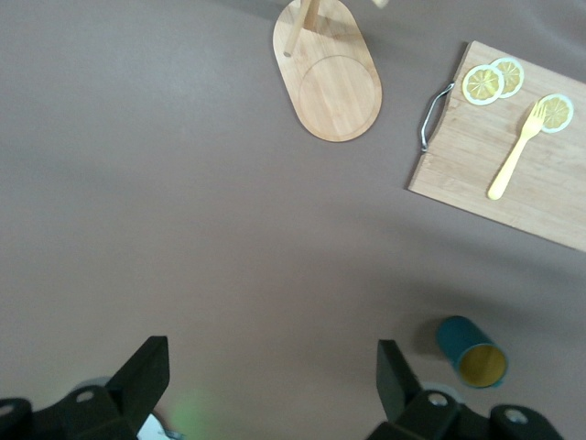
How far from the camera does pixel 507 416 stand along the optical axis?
9.5 centimetres

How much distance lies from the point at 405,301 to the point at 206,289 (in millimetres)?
356

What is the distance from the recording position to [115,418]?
92mm

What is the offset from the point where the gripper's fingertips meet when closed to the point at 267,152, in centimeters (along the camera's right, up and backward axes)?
(-3.5, 17.8, -41.4)

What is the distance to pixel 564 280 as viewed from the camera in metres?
0.629

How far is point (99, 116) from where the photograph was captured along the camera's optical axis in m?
0.564

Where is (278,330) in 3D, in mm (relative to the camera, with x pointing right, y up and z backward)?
(-31, -195, -649)

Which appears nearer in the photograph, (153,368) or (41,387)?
(153,368)

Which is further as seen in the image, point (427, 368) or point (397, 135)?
point (427, 368)

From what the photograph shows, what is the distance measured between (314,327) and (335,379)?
0.116 meters

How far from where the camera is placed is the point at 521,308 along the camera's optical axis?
2.105ft

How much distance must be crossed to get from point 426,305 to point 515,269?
0.556 ft

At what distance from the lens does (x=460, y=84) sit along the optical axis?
1.767 feet

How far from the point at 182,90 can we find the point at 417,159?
393 millimetres

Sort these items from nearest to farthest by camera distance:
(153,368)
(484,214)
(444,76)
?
(153,368) → (444,76) → (484,214)

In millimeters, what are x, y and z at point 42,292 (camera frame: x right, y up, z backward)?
(-455, -124, -632)

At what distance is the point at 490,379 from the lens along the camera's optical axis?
1.889 ft

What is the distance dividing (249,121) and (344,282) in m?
0.318

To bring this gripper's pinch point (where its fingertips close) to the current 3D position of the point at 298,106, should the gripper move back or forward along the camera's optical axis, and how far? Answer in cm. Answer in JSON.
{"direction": "forward", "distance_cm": 39.0}

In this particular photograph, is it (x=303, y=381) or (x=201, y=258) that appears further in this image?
(x=303, y=381)

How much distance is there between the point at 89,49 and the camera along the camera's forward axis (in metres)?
0.542

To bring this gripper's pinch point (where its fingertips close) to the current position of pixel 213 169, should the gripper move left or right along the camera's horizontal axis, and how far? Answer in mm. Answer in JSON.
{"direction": "left", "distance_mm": 125}

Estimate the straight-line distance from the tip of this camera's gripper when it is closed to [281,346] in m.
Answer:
0.520

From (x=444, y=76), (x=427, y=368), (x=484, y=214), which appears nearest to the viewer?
(x=444, y=76)

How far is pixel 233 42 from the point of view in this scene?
0.540m

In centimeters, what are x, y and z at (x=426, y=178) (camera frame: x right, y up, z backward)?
(21.1, 7.4, -57.3)

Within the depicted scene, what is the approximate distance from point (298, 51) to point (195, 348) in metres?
0.542
